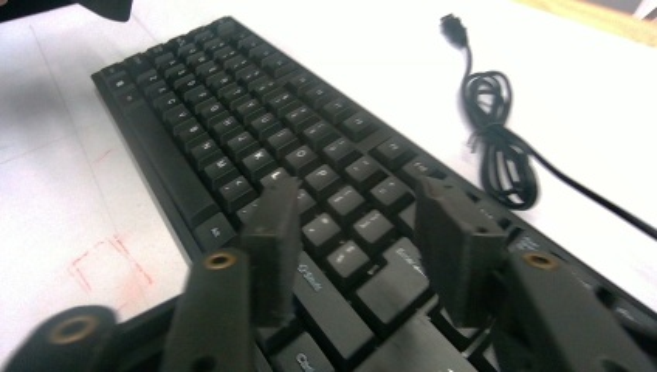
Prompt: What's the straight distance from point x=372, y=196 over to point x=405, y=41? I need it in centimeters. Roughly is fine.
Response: 19 cm

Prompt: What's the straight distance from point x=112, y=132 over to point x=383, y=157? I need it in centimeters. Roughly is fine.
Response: 19 cm

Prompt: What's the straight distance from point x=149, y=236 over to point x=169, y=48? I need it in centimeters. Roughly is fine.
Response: 17 cm

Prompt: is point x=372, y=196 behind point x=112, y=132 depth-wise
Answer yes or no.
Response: no

